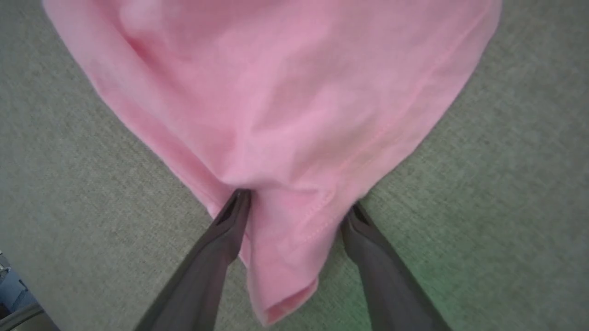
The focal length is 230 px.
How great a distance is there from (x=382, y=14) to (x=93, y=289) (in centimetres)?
18.8

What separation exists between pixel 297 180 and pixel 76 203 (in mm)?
115

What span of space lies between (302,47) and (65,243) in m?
0.157

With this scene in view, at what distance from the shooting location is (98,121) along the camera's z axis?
0.105 m

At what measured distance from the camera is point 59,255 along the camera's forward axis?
11.9 centimetres

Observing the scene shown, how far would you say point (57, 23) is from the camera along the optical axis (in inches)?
3.77

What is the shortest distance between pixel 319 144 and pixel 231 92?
0.138ft

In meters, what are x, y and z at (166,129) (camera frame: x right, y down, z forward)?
(-0.054, -0.015, 0.096)

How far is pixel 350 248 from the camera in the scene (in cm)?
8.4

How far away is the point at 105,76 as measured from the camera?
0.314 feet

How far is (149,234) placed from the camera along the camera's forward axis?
4.14 inches

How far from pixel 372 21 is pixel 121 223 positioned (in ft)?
0.459

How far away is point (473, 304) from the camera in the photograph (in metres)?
0.088

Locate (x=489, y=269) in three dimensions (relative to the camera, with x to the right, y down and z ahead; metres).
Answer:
(0.078, 0.042, 0.087)

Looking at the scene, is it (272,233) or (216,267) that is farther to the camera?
(272,233)

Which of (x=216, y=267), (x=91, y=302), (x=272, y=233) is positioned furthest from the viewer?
(x=91, y=302)

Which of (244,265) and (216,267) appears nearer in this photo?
(216,267)

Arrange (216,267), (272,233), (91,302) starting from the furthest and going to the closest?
(91,302)
(272,233)
(216,267)

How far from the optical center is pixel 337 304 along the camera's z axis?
0.310 ft

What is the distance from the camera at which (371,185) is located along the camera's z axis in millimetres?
90

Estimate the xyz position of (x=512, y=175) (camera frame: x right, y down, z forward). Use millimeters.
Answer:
(86, 4, 85)

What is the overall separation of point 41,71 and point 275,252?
0.149 m
